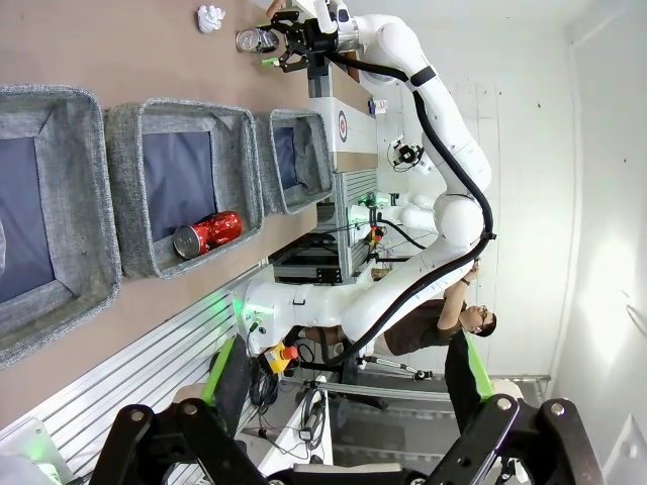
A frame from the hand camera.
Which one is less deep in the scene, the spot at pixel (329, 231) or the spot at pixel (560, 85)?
the spot at pixel (329, 231)
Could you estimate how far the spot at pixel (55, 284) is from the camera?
~33 cm
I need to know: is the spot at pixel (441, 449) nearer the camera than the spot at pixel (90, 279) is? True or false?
false
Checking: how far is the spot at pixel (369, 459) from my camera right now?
~309 cm
